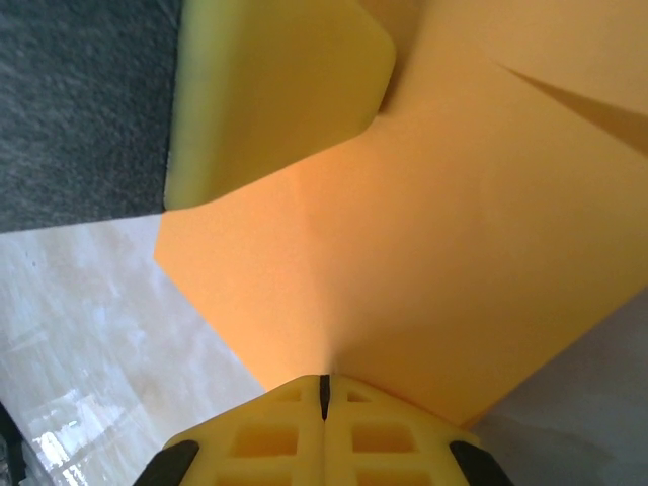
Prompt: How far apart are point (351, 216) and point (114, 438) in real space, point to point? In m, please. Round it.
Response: Approximately 0.18m

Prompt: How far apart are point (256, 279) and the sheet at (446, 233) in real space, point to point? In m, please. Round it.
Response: Approximately 0.05m

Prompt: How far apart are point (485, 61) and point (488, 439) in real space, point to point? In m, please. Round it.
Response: Approximately 0.07m

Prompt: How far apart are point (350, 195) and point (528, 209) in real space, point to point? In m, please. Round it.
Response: Approximately 0.03m

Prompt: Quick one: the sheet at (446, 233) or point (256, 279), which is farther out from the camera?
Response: Point (256, 279)

